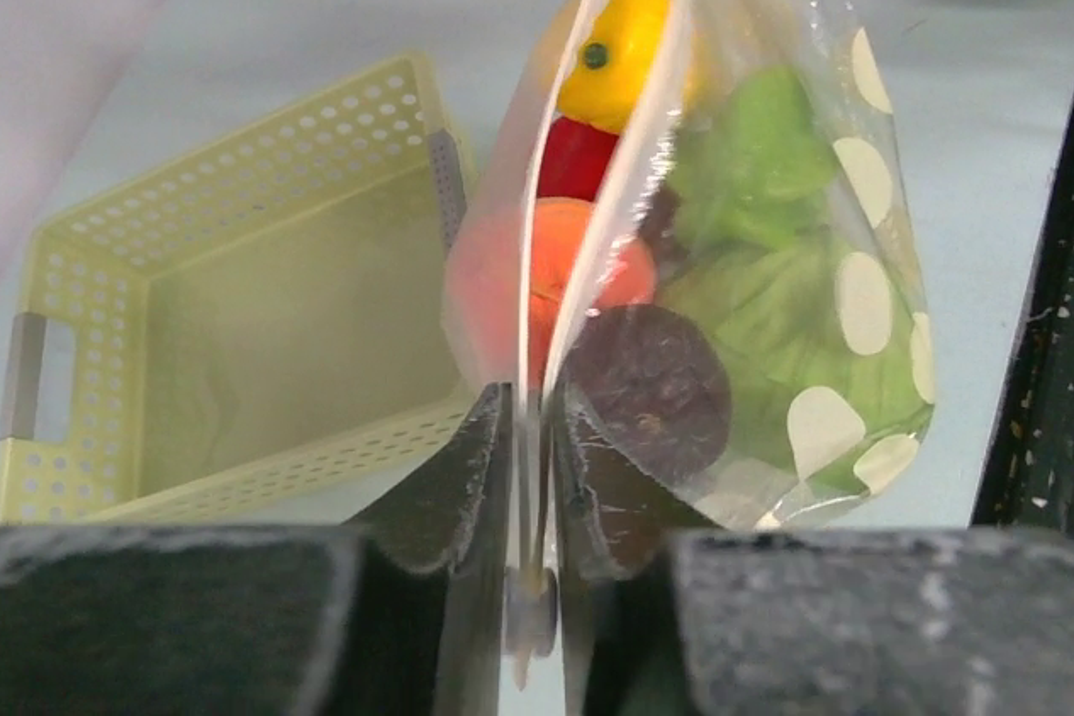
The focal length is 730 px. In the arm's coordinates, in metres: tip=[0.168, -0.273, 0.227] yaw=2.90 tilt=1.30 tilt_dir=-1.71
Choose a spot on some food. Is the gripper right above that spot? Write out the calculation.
Food: pixel (645, 372)
Where the gripper would land: (707, 529)
Gap right in the image: about 0.017 m (as if seen from straight overhead; perspective puts the point's pixel left of the landing spot)
Gap up in the image: about 0.014 m
Image right, in the arm's axes = (cos(yaw), sin(yaw)) = (cos(2.90), sin(2.90)) = (-0.971, 0.239)
Image up, in the arm's axes = (-sin(yaw), cos(yaw)) = (-0.239, -0.971)
Move = gap right * image right + gap up * image up = 0.017 * (-0.971, 0.239) + 0.014 * (-0.239, -0.971) = (-0.020, -0.010) m
Target = tip + move = (0.168, -0.273) + (-0.020, -0.010) = (0.148, -0.283) m
Distance to move = sqrt((-0.020)^2 + (-0.010)^2) = 0.022 m
Lined up (within 0.02 m)? 0.022 >= 0.02, so no
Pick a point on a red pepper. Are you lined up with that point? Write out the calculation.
Red pepper: pixel (581, 146)
Where the gripper would land: (707, 529)
Gap right in the image: about 0.002 m
Gap up in the image: about 0.085 m
Image right, in the arm's axes = (cos(yaw), sin(yaw)) = (cos(2.90), sin(2.90)) = (-0.971, 0.239)
Image up, in the arm's axes = (-sin(yaw), cos(yaw)) = (-0.239, -0.971)
Move = gap right * image right + gap up * image up = 0.002 * (-0.971, 0.239) + 0.085 * (-0.239, -0.971) = (-0.022, -0.082) m
Target = tip + move = (0.168, -0.273) + (-0.022, -0.082) = (0.146, -0.355) m
Distance to move = sqrt((-0.022)^2 + (-0.082)^2) = 0.085 m
Lined up (within 0.02 m)? 0.085 >= 0.02, so no
